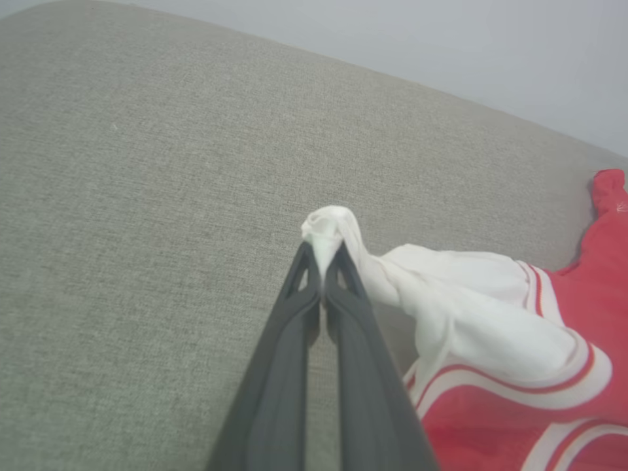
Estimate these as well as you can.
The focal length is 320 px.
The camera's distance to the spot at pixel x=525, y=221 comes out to 0.251 metres.
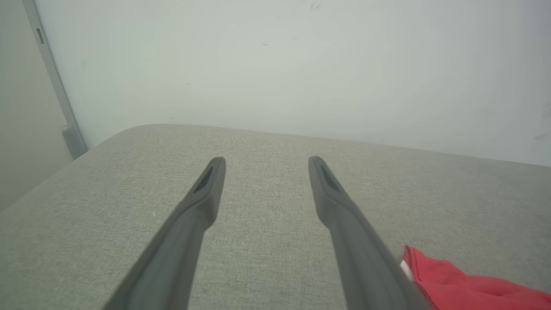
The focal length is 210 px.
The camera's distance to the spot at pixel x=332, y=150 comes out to 0.409 metres.
